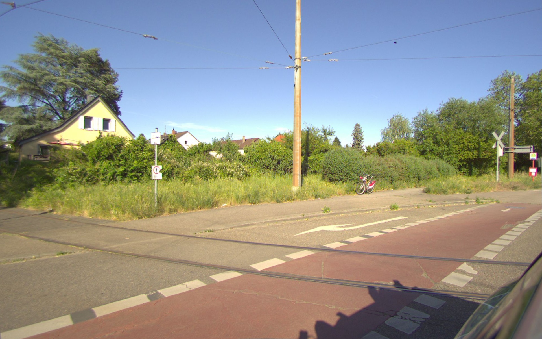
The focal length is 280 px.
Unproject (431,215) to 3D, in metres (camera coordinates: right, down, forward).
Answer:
(5.63, 1.63, 9.60)

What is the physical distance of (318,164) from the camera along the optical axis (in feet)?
68.4

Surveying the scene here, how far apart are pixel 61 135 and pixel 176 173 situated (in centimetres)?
2134

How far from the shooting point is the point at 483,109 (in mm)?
34272

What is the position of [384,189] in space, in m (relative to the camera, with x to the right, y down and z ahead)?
(7.15, 1.34, 17.09)

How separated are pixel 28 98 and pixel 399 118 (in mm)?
59165

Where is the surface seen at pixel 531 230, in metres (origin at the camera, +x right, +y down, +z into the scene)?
(6.59, 1.55, 6.98)

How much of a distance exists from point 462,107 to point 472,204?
2770 cm

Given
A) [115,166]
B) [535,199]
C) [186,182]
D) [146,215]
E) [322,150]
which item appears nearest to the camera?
[146,215]

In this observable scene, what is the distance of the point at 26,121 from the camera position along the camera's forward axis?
3416 cm

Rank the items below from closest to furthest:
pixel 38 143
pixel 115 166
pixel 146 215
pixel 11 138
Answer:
pixel 146 215, pixel 115 166, pixel 38 143, pixel 11 138

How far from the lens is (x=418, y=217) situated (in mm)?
9178

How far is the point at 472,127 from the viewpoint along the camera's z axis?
33.1m

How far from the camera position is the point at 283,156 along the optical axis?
17.4 m

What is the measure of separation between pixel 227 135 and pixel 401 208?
42.6ft

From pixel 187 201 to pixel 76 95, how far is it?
35.2 meters

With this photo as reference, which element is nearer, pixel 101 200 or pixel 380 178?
pixel 101 200

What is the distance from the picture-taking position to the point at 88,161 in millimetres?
12378

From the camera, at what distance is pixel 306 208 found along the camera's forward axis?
996cm

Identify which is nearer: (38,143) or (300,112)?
(300,112)

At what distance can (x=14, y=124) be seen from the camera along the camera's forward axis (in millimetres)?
31744

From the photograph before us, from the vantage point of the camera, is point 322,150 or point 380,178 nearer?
point 380,178

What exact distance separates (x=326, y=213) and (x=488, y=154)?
32.7 m
